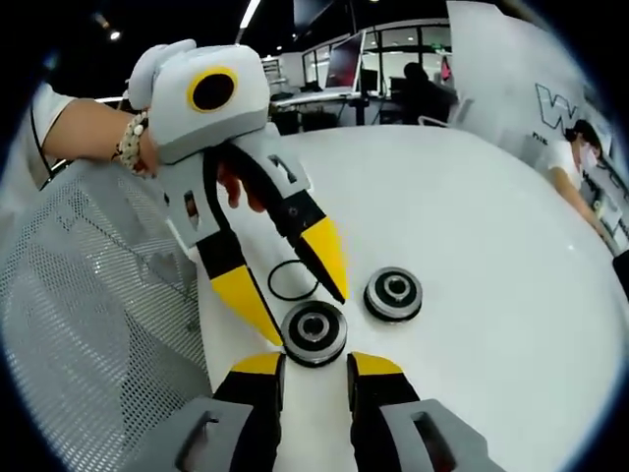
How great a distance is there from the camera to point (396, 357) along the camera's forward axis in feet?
0.396

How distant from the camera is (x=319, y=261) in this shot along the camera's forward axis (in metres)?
0.114

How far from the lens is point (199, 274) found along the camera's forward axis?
0.183 meters

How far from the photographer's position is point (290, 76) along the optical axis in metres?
3.663

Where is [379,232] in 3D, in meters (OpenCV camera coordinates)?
(0.065, -0.020, 0.208)

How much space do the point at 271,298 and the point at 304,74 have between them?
568.5 cm

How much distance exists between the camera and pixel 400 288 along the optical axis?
0.138m

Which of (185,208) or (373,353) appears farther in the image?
(373,353)

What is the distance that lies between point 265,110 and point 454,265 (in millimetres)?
206

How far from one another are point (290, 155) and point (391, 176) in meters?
0.229

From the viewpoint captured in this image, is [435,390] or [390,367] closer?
[390,367]

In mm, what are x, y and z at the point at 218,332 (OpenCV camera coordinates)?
(-77, 63, 141)

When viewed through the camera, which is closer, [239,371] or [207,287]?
[239,371]

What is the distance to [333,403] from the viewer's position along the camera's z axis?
0.339ft

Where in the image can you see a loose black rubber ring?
(292, 280)

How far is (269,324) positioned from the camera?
0.347ft

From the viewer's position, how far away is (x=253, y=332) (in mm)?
141

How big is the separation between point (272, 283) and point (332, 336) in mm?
75
